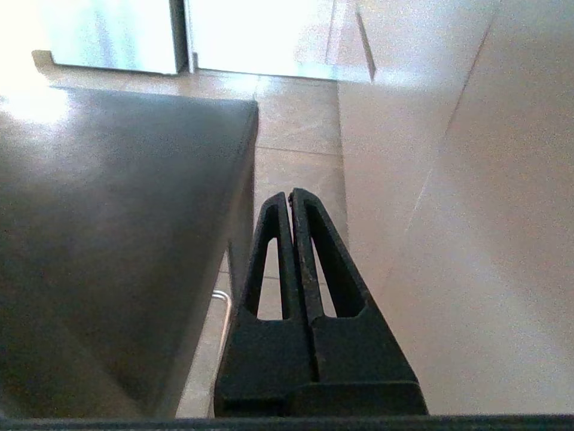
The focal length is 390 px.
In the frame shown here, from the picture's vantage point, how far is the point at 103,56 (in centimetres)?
173.2

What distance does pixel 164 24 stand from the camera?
161.4 cm

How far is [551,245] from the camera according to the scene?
22.7 centimetres

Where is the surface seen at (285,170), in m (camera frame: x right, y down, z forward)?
(-0.008, -0.157, 1.345)

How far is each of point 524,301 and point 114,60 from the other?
1939 millimetres

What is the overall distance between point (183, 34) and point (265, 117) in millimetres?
576

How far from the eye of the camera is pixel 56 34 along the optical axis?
168.8 centimetres

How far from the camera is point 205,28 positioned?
171.5 cm

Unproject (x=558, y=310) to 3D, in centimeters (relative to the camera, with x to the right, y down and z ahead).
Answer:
(14.6, 5.2, 21.5)

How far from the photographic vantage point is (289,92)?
183.4 cm

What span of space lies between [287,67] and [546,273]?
1739mm

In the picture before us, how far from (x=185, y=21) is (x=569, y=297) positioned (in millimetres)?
1850

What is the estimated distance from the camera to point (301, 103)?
1757mm

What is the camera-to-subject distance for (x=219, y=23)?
5.574 ft

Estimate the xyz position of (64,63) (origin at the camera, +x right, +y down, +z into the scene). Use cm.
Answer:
(-107.3, -73.6, 177.7)

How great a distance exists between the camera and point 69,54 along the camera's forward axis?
1.75 m
